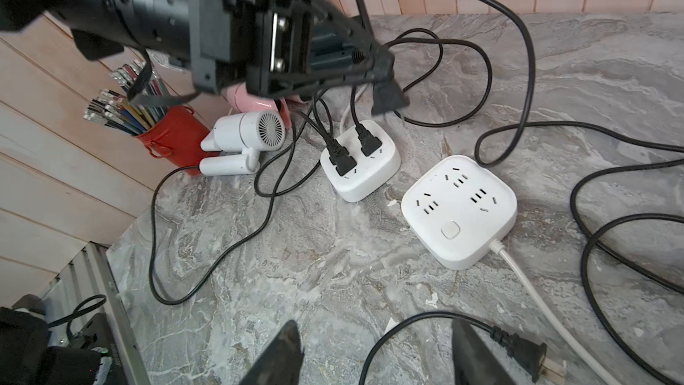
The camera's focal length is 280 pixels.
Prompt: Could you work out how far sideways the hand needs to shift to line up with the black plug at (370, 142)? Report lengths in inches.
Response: Left: 0.5 inches

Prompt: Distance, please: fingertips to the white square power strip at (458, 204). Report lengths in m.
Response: 0.210 metres

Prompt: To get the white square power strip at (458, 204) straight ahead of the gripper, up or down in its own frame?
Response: Down

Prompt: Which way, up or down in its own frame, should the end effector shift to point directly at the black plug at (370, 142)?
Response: Down

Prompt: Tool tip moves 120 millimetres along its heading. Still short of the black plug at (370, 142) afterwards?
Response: Yes

